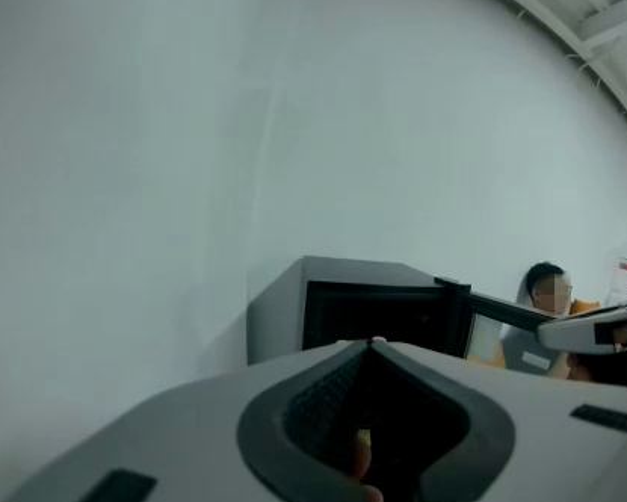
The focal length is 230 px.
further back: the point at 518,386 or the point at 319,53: The point at 319,53.
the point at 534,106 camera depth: 0.75 metres.
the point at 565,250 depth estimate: 0.89 metres.
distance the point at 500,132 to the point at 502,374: 1.25 metres.
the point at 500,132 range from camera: 0.77 metres.
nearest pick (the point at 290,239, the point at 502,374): The point at 502,374.
